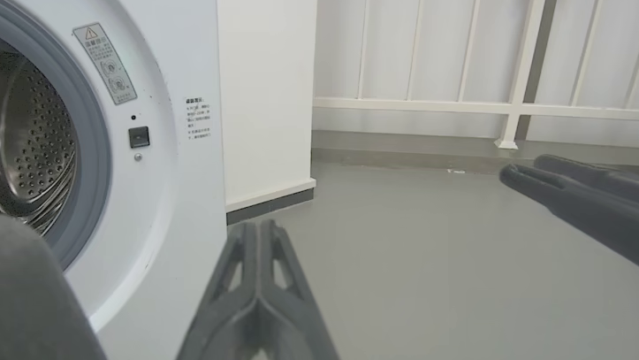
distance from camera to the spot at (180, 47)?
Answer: 0.45 metres, roughly.
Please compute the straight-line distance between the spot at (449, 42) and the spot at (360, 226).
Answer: Roughly 0.74 metres.
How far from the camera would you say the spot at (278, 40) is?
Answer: Estimated at 1.23 metres.
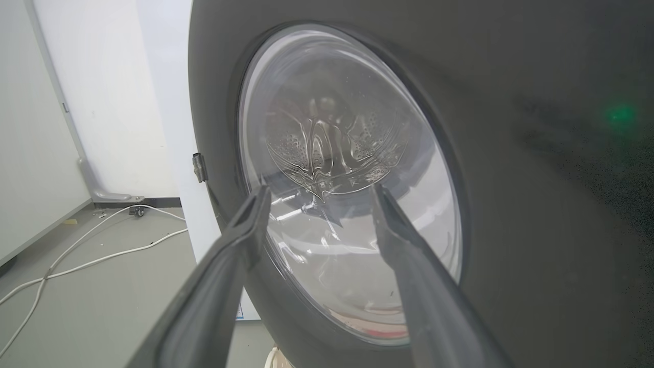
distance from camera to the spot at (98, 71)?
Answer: 0.89 metres, roughly.
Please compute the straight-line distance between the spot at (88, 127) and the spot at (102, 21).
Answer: Roughly 0.41 metres.
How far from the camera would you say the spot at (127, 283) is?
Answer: Estimated at 0.76 metres.
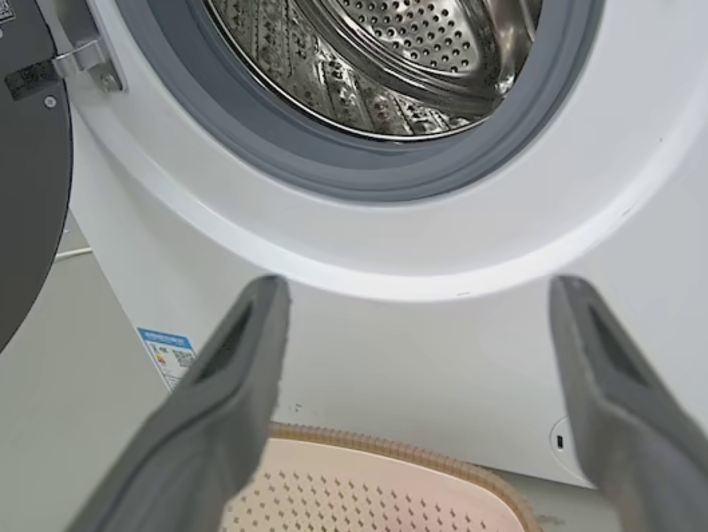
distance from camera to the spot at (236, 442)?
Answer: 0.09 metres, roughly.
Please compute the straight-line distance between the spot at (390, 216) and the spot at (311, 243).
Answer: Roughly 0.08 metres.
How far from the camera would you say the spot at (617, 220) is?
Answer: Estimated at 0.41 metres.
